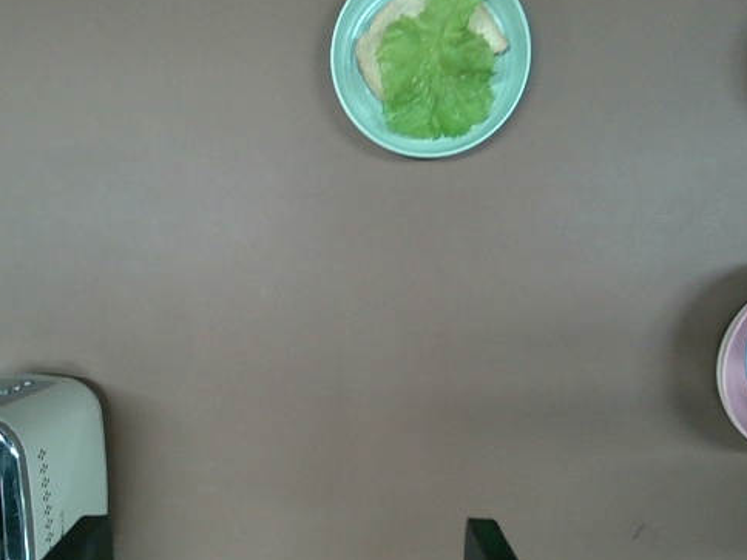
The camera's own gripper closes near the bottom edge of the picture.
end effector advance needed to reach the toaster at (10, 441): 32.9 cm.
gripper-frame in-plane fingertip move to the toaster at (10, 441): 25.5 cm left / 6.1 cm down.
